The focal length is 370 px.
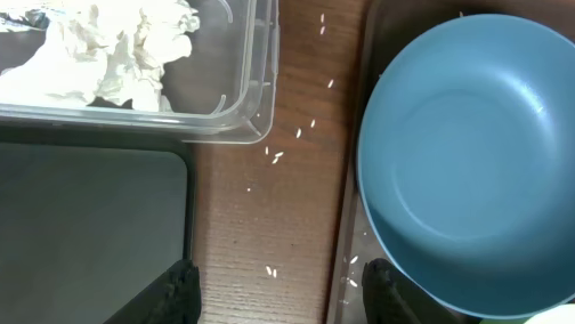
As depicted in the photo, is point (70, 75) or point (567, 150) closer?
point (70, 75)

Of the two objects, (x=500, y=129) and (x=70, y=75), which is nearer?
(x=70, y=75)

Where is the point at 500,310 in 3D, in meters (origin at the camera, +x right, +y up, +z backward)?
(0.138, -0.097, -0.246)

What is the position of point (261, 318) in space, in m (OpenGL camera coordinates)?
(-0.019, -0.113, -0.269)

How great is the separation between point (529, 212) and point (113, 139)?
31.7cm

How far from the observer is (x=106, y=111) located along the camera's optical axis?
161 mm

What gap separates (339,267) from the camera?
0.276 m

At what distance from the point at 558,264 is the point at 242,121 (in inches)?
9.87

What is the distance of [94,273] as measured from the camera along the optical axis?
0.820 feet

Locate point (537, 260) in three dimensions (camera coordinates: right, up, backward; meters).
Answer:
(0.183, -0.072, -0.276)

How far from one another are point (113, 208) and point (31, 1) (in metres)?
0.141

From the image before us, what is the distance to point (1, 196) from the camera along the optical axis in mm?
242

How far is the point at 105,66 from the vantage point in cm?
19.0

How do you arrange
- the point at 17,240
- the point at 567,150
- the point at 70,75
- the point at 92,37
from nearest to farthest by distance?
1. the point at 70,75
2. the point at 92,37
3. the point at 17,240
4. the point at 567,150

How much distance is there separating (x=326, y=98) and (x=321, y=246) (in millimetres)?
111

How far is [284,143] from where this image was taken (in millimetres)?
276

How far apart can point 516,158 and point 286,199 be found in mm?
187

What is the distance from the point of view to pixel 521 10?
0.306 metres

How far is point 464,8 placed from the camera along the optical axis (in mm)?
299

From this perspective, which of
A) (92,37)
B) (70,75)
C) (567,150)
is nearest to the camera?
(70,75)

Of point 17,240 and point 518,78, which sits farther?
point 518,78

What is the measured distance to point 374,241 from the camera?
28.1 cm

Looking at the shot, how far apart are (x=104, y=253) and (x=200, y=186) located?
78 mm
